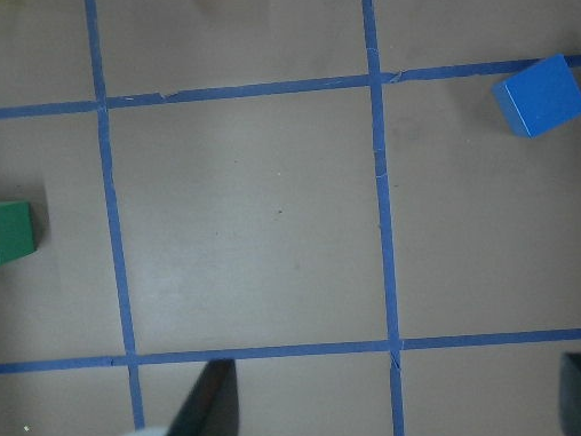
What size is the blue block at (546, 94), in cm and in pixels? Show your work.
Physical size: about 6.1 cm
Endpoints: (504, 116), (575, 81)
Size in the image = sqrt((575 - 504)^2 + (116 - 81)^2) = 79 px
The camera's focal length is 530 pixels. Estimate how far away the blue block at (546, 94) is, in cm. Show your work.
Depth = focal length * physical size / size in the image = 530 * 6.1 / 79 = 40.9 cm
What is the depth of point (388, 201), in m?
0.469
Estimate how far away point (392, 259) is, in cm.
47.4
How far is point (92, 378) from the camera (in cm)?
50.0
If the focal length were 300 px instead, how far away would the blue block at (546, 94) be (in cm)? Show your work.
Depth = focal length * physical size / size in the image = 300 * 6.1 / 79 = 23.2 cm
